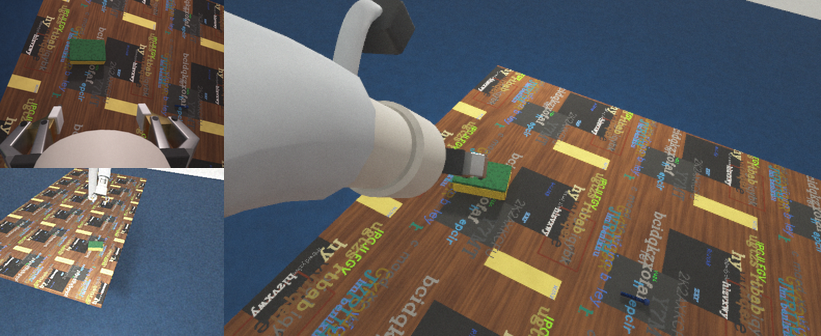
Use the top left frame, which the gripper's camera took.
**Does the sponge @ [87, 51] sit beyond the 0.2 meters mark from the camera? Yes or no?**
yes

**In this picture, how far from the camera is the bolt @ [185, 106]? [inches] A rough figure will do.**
17 inches

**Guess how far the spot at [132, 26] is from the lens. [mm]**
456 millimeters

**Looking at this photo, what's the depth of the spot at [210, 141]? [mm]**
425 millimeters

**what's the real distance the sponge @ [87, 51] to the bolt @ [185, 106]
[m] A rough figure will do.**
0.34 meters

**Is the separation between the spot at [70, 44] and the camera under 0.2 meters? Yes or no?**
no

